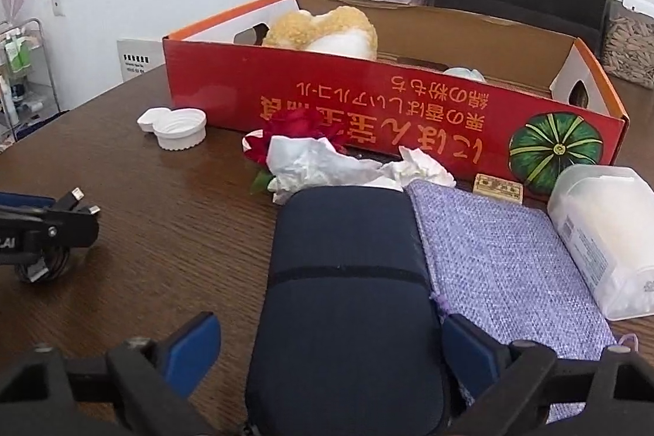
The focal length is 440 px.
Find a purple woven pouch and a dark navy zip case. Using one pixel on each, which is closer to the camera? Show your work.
Purple woven pouch: at (500, 256), depth ~ 19.9 cm
Dark navy zip case: at (345, 297), depth ~ 16.3 cm
Compare the depths: 16.3 < 19.9
Closer: dark navy zip case
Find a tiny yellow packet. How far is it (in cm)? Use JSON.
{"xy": [497, 188], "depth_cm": 25.2}
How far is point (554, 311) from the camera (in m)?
0.178
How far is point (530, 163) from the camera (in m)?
0.248
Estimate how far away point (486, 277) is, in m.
0.185
